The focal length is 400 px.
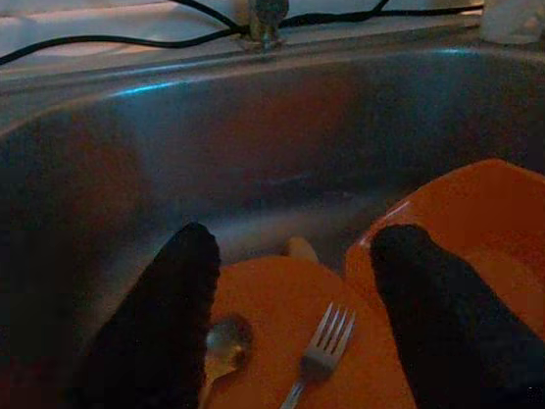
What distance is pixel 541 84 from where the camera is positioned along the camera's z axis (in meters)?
0.356

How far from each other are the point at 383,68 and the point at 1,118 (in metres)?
0.308

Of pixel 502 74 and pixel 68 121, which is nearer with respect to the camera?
pixel 68 121

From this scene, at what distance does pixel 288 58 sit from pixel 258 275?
18.9cm

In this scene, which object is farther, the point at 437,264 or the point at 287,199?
the point at 287,199

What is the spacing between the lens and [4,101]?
27.2 centimetres

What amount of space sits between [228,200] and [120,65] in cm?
14.8

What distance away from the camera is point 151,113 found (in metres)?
0.307

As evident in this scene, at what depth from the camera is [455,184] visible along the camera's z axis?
1.070 ft

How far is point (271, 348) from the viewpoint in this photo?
291 millimetres

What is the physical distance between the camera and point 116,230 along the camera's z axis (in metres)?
0.316

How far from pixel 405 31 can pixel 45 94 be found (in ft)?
1.090

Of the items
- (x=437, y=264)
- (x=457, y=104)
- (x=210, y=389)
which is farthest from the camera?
(x=457, y=104)

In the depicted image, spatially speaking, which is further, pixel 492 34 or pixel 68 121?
pixel 492 34

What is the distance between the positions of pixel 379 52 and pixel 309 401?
0.972 ft

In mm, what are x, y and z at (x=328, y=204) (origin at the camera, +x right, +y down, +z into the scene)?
(58, 1, 409)

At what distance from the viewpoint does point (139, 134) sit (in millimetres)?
309

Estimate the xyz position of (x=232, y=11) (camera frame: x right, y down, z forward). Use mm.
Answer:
(-38, -182, 376)

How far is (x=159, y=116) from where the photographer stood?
1.020 ft

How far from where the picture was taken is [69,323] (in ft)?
0.858

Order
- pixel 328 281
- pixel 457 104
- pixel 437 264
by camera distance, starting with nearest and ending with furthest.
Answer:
pixel 437 264, pixel 328 281, pixel 457 104

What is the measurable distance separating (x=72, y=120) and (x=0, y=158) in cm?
5.9

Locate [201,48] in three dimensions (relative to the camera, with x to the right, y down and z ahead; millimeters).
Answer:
(-66, -143, 366)
